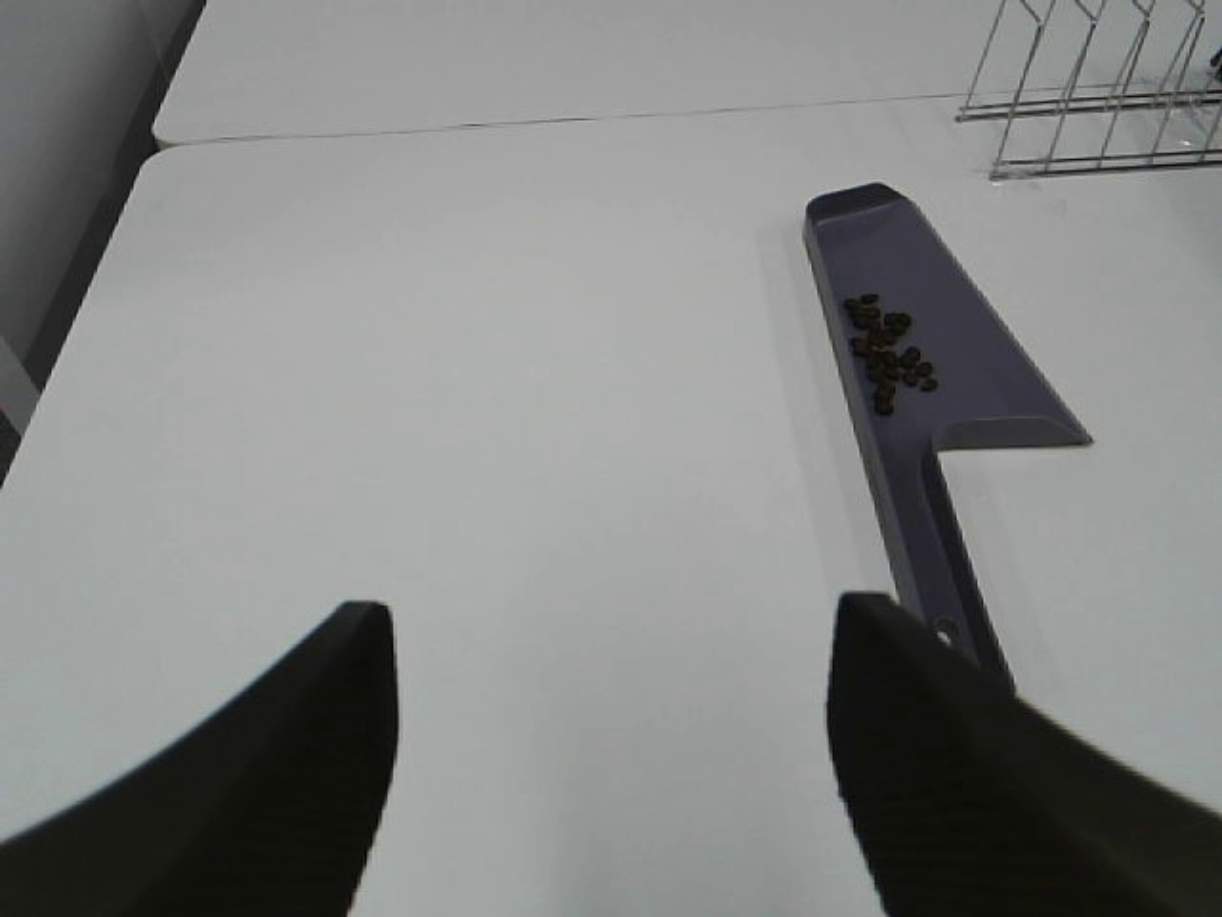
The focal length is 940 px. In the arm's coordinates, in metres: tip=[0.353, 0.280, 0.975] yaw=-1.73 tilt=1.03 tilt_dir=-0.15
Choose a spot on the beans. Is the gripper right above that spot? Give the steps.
Beans: pixel (888, 350)
Going straight down, the gripper lands: below the picture
Gap right in the picture ≈ 0.135 m
Gap up in the picture ≈ 0.245 m
Picture right, in the arm's axes = (cos(yaw), sin(yaw)) = (cos(-1.73), sin(-1.73)) = (-0.159, -0.987)
Picture up, in the arm's axes = (-sin(yaw), cos(yaw)) = (0.987, -0.159)
Move = gap right * picture right + gap up * picture up = 0.135 * (-0.159, -0.987) + 0.245 * (0.987, -0.159) = (0.220, -0.172) m
Target = tip + move = (0.353, 0.280) + (0.220, -0.172) = (0.573, 0.108) m
Length of the move = sqrt(0.220^2 + (-0.172)^2) = 0.279 m
Lined up (within 0.02 m)? 0.279 >= 0.02, so no
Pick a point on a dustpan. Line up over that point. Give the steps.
Dustpan: pixel (953, 362)
Going straight down, the gripper lands: below the picture
Gap right in the picture ≈ 0.163 m
Gap up in the picture ≈ 0.239 m
Picture right, in the arm's axes = (cos(yaw), sin(yaw)) = (cos(-1.73), sin(-1.73)) = (-0.159, -0.987)
Picture up, in the arm's axes = (-sin(yaw), cos(yaw)) = (0.987, -0.159)
Move = gap right * picture right + gap up * picture up = 0.163 * (-0.159, -0.987) + 0.239 * (0.987, -0.159) = (0.210, -0.199) m
Target = tip + move = (0.353, 0.280) + (0.210, -0.199) = (0.563, 0.081) m
Length of the move = sqrt(0.210^2 + (-0.199)^2) = 0.289 m
Lined up already (within 0.02 m)? 0.289 >= 0.02, so no
